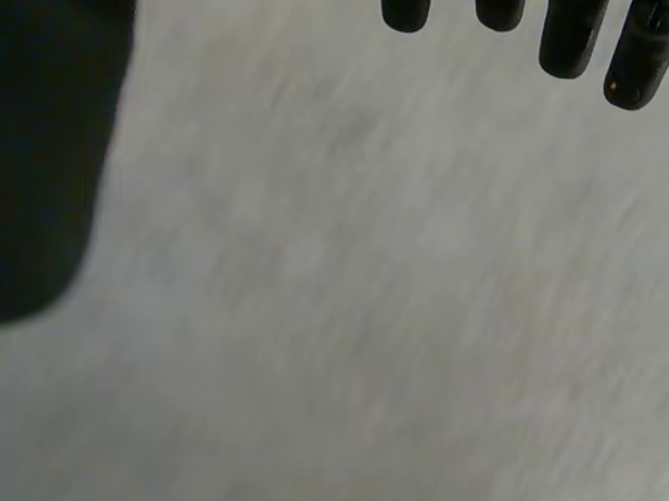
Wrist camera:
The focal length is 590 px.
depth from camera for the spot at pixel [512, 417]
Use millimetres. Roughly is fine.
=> The camera is 822 mm from the spot at pixel [512, 417].
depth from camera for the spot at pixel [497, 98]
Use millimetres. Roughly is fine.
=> The camera is 593 mm from the spot at pixel [497, 98].
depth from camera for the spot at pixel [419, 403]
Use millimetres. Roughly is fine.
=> The camera is 798 mm from the spot at pixel [419, 403].
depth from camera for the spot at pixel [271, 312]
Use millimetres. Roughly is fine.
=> The camera is 711 mm from the spot at pixel [271, 312].
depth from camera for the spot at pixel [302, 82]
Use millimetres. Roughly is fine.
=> The camera is 577 mm from the spot at pixel [302, 82].
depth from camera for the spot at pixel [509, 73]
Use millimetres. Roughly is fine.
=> The camera is 581 mm from the spot at pixel [509, 73].
